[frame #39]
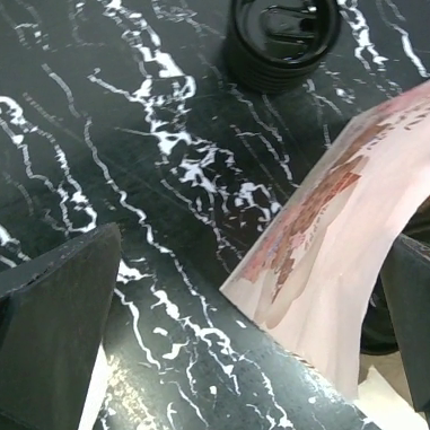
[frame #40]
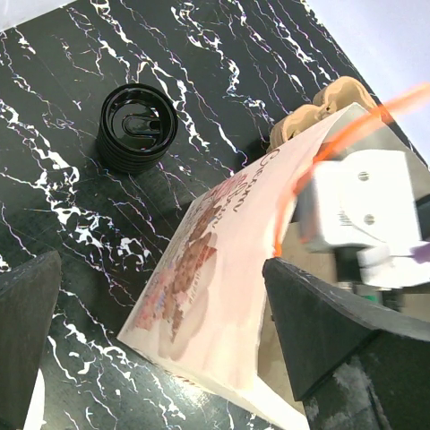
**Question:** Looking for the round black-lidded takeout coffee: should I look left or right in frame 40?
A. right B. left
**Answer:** B

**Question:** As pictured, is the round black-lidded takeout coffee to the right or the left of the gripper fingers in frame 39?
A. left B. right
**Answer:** B

